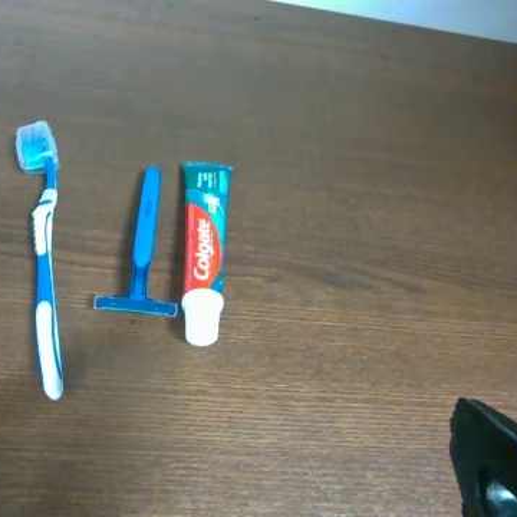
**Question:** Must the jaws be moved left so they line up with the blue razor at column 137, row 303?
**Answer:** Yes

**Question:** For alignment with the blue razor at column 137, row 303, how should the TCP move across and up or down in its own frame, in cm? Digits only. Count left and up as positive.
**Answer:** (3.7, -5.6)

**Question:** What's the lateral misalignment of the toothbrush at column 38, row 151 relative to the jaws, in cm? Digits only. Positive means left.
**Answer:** 11.0

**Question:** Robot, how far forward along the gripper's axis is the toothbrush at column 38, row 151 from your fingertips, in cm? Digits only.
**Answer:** 23.2

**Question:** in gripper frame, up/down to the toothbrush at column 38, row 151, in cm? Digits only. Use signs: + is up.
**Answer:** 0.8

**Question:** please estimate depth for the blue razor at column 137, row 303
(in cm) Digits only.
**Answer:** 25.1

